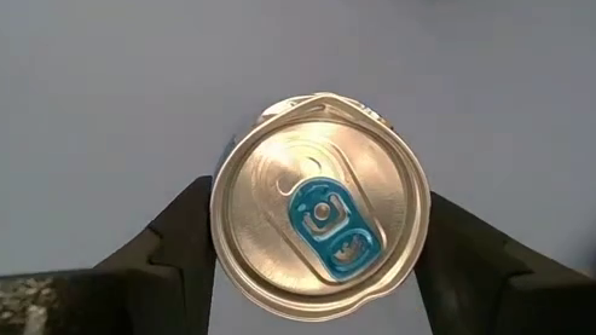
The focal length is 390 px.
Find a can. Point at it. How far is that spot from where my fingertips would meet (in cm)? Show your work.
Where the fingertips would meet: pixel (323, 206), depth ~ 10.9 cm
Can: pixel (322, 194), depth ~ 8.9 cm
Forward = object depth - fingertip depth = 8.9 - 10.9 = -2.0 cm
Right of the fingertips ~ -0.2 cm
Down from the fingertips ~ -0.6 cm
Straight-line distance = sqrt(forward**2 + right**2 + down**2) = sqrt((-2.0)**2 + (-0.2)**2 + (-0.6)**2) = 2.1 cm
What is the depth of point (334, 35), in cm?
27.2
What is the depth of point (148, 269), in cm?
6.0
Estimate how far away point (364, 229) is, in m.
0.089
